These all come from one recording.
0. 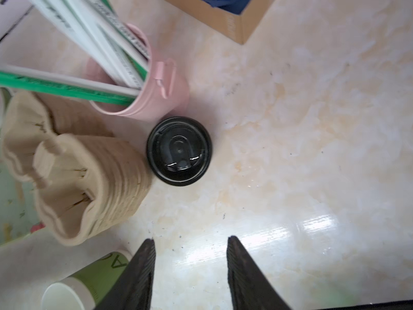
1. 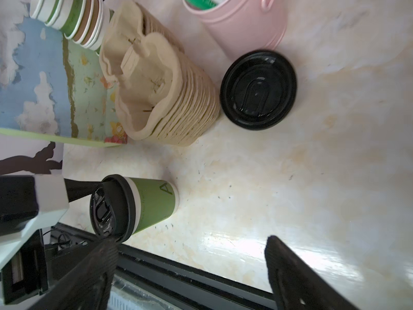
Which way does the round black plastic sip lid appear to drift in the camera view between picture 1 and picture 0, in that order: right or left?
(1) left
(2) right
1
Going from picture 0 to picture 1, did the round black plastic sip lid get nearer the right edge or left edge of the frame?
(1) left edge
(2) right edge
2
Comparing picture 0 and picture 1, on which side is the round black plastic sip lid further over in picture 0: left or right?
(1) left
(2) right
1
